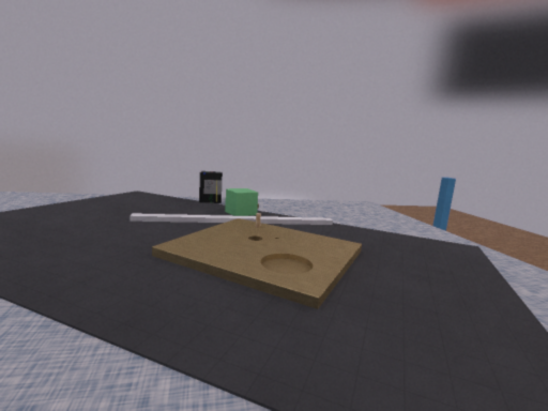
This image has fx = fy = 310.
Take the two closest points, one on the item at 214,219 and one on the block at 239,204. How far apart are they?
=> 19 mm.
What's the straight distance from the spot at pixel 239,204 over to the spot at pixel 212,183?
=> 101 mm.
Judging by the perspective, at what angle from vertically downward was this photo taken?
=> 78 deg.
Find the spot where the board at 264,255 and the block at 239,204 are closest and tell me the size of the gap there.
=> 38 mm.
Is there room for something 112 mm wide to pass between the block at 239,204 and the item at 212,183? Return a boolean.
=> False
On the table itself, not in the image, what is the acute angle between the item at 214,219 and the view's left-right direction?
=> 10 deg.
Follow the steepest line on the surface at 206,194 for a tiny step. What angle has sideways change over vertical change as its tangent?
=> 0 deg.
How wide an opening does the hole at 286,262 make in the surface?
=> 46 mm.
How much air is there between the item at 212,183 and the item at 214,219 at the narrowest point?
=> 113 mm.
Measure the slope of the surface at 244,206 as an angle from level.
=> 90 deg.
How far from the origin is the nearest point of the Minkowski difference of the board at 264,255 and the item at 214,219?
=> 7 mm.
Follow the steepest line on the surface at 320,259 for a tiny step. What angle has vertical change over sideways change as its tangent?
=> 0 deg.
